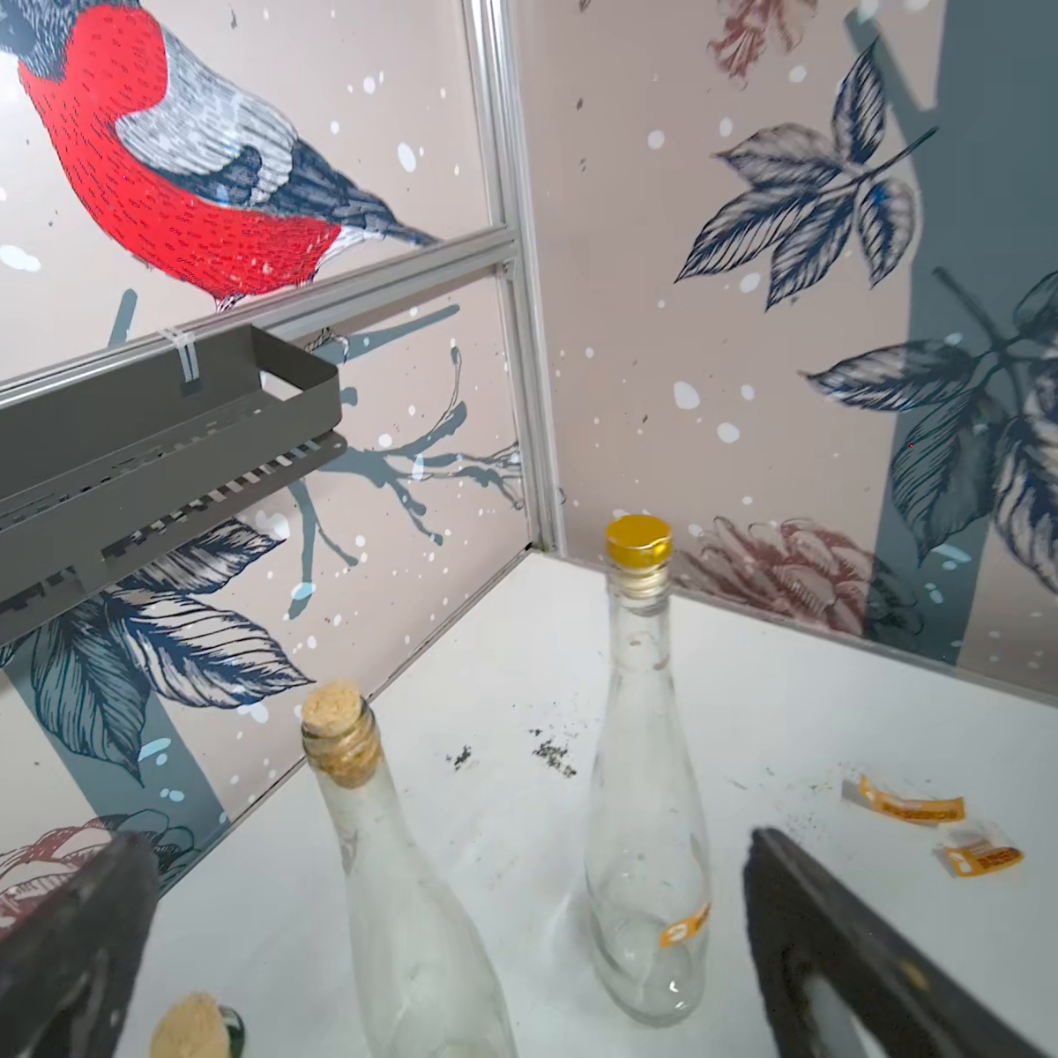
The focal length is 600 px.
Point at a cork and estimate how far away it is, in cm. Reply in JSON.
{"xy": [333, 703], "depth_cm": 22.4}
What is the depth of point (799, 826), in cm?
48.8
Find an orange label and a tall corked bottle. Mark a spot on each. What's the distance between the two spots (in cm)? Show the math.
Orange label: at (927, 813), depth ≈ 47.3 cm
Tall corked bottle: at (644, 865), depth ≈ 32.9 cm
Offset in the image plane ≈ 27.7 cm
Depth offset = 47.3 − 32.9 = 14.4 cm
Total distance = √(offset in the image plane² + depth offset²) = √(27.7² + 14.4²) = 31.2 cm
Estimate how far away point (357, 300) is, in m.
0.57
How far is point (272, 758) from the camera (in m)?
0.65
